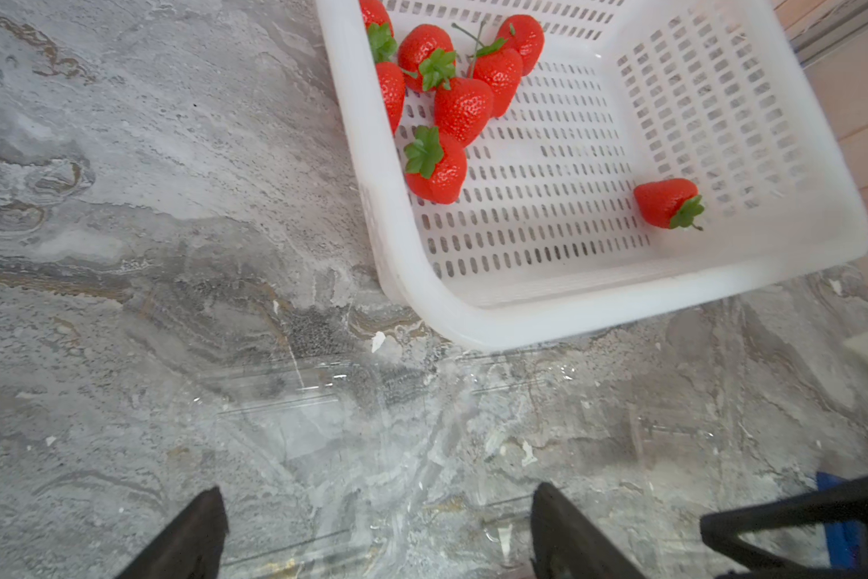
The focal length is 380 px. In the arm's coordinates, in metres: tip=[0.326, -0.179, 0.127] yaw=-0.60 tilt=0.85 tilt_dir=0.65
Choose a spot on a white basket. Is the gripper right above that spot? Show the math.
White basket: pixel (666, 87)
Where the gripper would land: (302, 460)
Offset right in the image ≈ 0.274 m
Offset up in the image ≈ 0.263 m
Image right, in the arm's axes = (cos(yaw), sin(yaw)) = (cos(-0.60), sin(-0.60)) = (0.825, -0.565)
Image up, in the arm's axes = (-sin(yaw), cos(yaw)) = (0.565, 0.825)
Move = offset right × image right + offset up × image up = 0.274 × (0.825, -0.565) + 0.263 × (0.565, 0.825) = (0.375, 0.062) m
New position = tip + move = (0.326, -0.179) + (0.375, 0.062) = (0.701, -0.117) m
Distance to move = √(0.375² + 0.062²) = 0.380 m
Lined up (within 0.02 m)? 0.380 ≥ 0.02, so no
